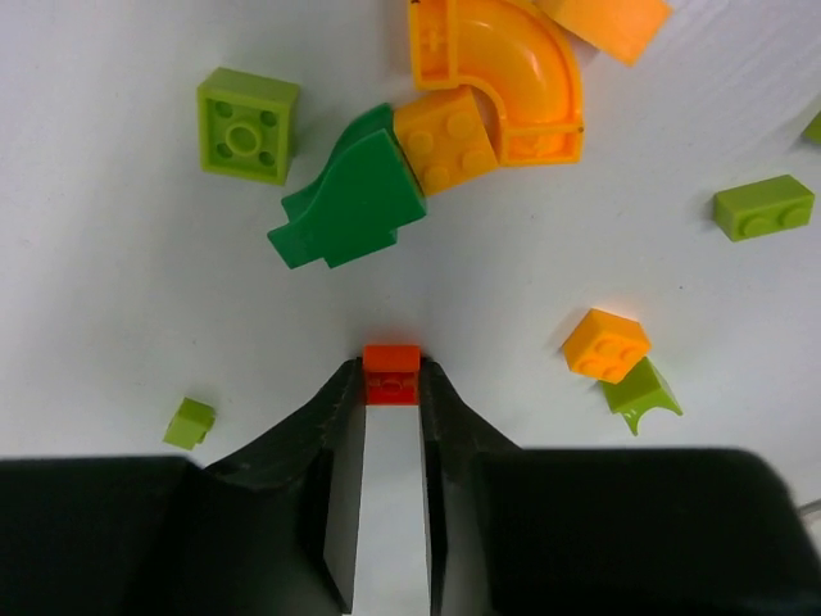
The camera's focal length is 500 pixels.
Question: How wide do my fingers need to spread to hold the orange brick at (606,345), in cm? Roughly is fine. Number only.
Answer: 2

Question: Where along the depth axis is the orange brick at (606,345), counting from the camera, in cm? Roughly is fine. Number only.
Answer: 13

